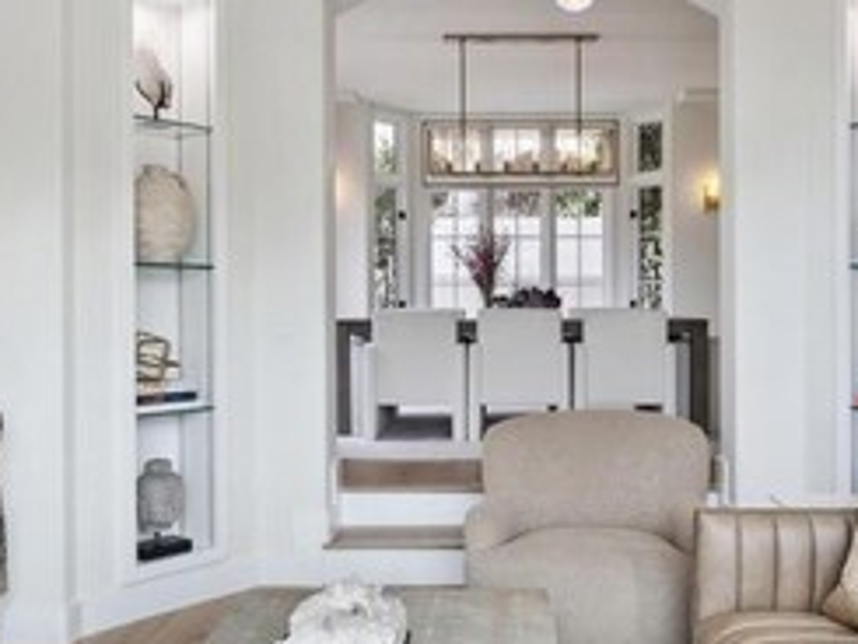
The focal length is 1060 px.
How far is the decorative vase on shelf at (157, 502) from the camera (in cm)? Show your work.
Edges: (160, 457), (160, 537)
Physical size ≈ 33.0 cm
Size in the image = 537 − 457 = 80 px
Distance from the camera = focal length × physical size ÷ size in the image = 1060 × 33.0 ÷ 80 = 437.2 cm
